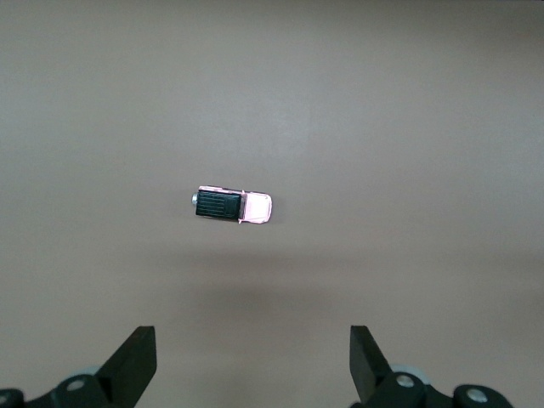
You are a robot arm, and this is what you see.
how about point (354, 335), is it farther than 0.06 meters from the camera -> yes
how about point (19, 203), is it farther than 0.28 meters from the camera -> yes
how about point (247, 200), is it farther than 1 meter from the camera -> no
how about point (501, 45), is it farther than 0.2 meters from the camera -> yes
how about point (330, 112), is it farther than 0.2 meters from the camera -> yes
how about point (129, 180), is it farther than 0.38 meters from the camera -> yes
